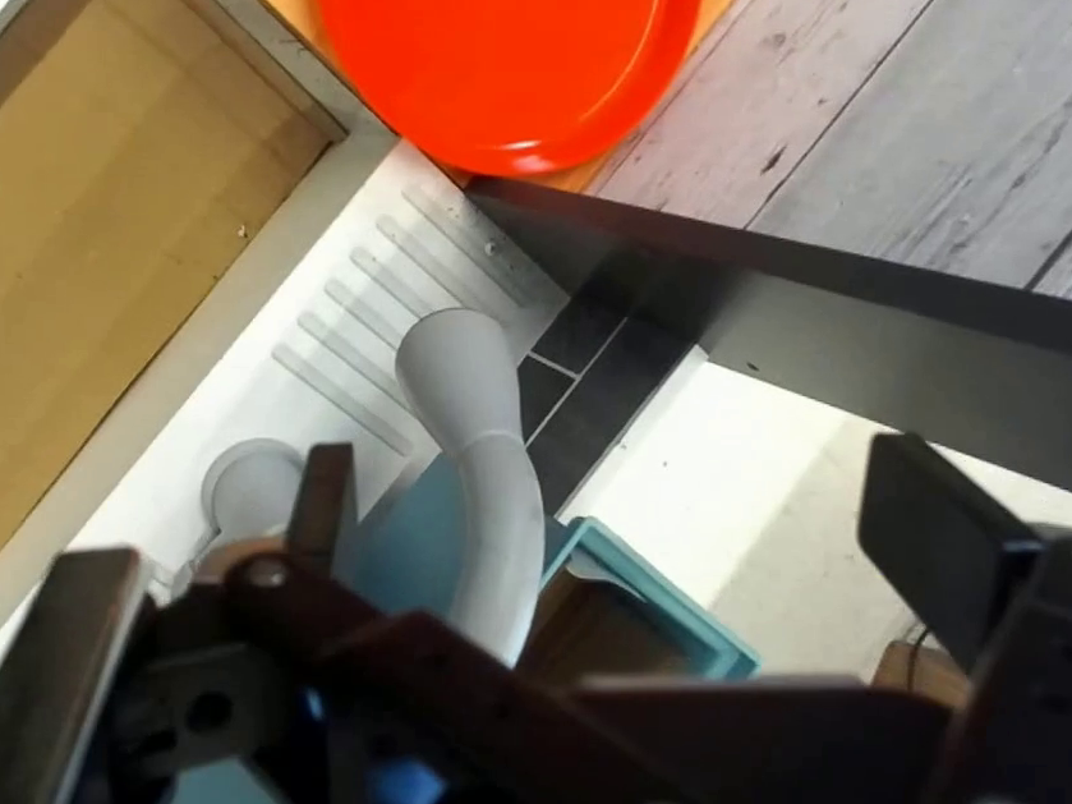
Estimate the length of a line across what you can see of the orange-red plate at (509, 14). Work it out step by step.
Actual size ≈ 16.4 cm
Edges: (331, 40), (689, 40)
Size in pixels = 689 − 331 = 358 px
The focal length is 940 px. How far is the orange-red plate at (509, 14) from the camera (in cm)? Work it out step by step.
Depth = focal length × actual size / size in pixels = 940 × 16.4 / 358 = 43.1 cm
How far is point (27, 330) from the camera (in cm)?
46.1
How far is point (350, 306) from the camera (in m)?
0.43
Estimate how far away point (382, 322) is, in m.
0.43
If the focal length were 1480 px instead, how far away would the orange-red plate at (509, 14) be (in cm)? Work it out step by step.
Depth = focal length × actual size / size in pixels = 1480 × 16.4 / 358 = 67.8 cm
